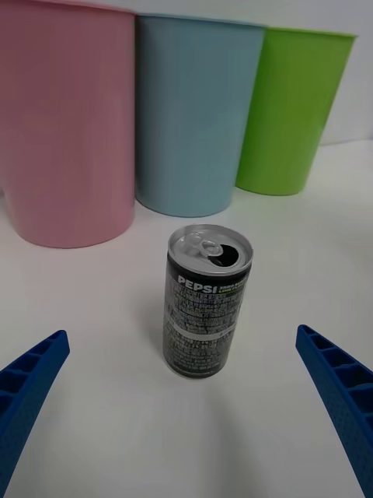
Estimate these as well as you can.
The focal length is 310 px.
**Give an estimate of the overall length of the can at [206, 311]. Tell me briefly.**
About 112 mm.

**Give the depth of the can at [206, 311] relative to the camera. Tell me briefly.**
Close to 183 mm.

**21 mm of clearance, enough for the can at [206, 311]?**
no

